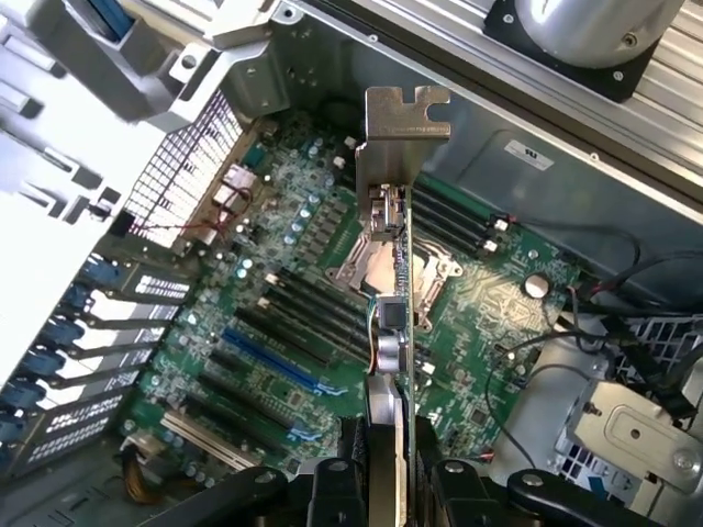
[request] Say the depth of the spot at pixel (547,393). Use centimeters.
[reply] Looks like 37.6 cm.
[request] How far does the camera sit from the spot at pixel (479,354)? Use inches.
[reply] It's about 14.5 in away.
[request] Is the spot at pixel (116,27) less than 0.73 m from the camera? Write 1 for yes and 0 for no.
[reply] 1
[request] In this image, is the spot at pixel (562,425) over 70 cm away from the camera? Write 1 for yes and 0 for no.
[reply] 0
